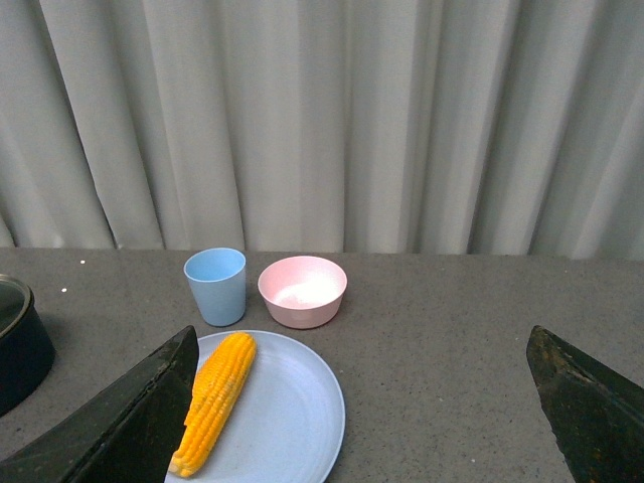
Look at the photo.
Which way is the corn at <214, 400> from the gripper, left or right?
left
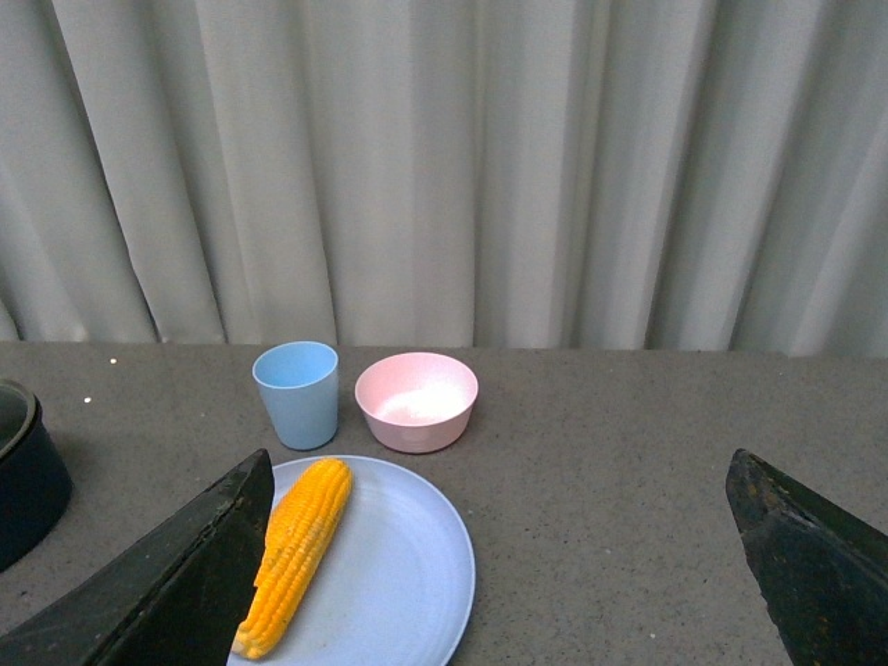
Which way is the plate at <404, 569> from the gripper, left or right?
left
